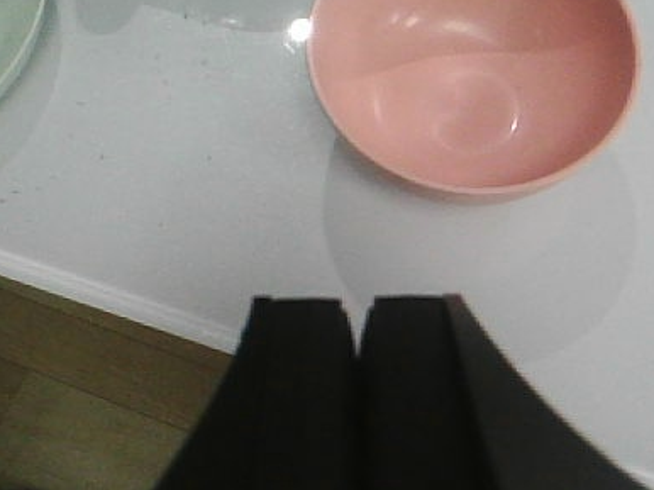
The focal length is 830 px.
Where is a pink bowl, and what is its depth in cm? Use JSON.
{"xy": [473, 44], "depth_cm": 39.2}
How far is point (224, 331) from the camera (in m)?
0.34
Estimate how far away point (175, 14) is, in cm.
41.6
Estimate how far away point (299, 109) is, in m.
0.39
